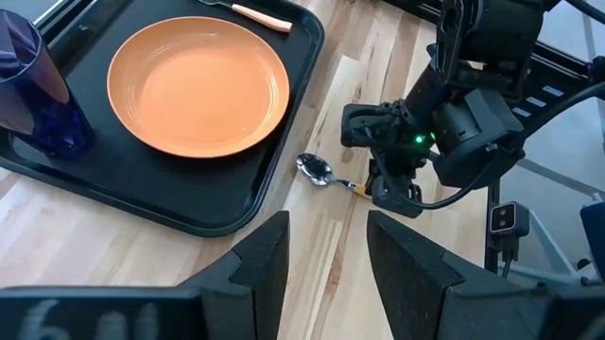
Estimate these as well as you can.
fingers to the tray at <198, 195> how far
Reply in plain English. The tray at <198, 195> is located 34.0 centimeters from the end effector's fingertips.
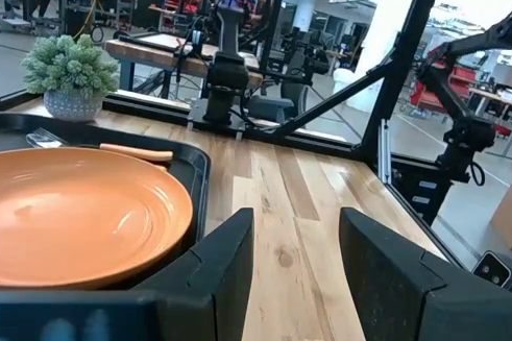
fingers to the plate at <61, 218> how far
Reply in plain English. The plate at <61, 218> is located 34.9 centimeters from the end effector's fingertips.
